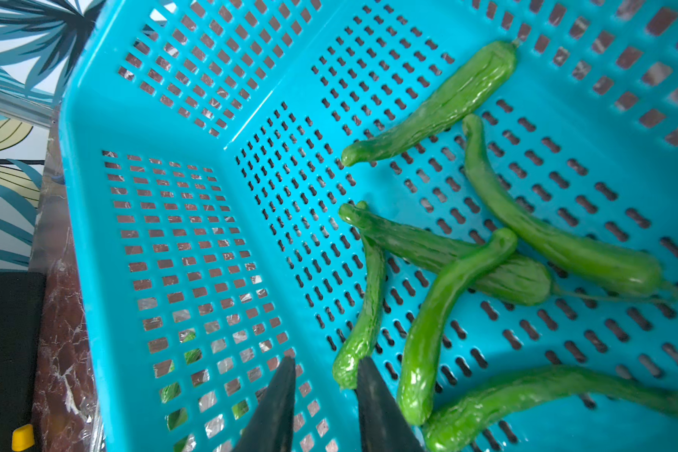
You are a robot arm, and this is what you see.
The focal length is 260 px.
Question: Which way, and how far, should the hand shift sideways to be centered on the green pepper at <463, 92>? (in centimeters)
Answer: 7.5cm right

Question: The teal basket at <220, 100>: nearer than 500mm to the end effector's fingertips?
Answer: Yes

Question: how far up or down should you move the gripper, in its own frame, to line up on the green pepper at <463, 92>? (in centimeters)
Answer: 8.6cm up

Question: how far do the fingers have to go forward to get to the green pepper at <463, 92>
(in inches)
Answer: 3.7in

